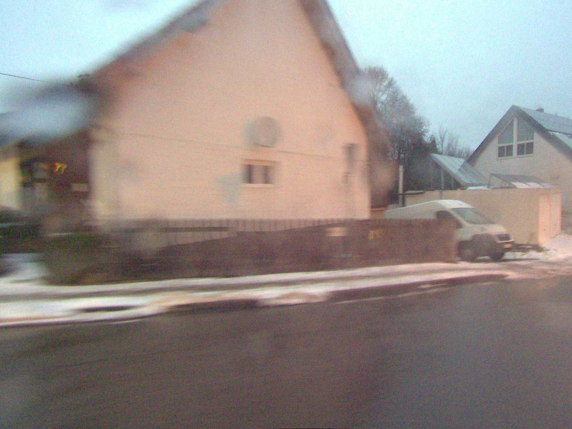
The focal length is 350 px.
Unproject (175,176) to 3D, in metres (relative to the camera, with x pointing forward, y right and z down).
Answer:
(8.34, -2.54, -0.85)

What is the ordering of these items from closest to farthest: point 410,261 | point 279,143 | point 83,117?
point 83,117, point 410,261, point 279,143

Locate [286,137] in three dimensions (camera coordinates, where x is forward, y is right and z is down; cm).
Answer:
(1097, 3, -230)

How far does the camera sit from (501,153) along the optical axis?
32.5 m

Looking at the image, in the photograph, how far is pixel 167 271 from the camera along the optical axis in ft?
26.1

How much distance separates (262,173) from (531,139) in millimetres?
30478

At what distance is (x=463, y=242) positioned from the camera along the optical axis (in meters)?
12.1

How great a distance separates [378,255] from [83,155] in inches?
292

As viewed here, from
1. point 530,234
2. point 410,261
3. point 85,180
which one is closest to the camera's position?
point 85,180

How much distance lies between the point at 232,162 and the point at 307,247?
3046 mm

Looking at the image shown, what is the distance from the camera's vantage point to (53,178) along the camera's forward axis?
31.9 feet

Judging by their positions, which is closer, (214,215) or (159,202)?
(159,202)

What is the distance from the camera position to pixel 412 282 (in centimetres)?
766

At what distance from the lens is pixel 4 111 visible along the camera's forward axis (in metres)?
19.9

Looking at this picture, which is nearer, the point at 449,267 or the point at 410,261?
the point at 449,267

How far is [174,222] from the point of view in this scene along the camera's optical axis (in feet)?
27.1

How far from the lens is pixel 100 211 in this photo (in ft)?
26.3

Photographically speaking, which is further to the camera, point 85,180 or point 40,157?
point 40,157

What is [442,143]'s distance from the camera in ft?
76.6

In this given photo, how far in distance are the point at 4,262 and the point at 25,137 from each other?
262 inches

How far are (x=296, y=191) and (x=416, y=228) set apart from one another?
3.86m

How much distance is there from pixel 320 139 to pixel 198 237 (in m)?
6.20

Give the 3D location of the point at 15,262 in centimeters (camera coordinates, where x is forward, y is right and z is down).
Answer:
(773, -560, 96)
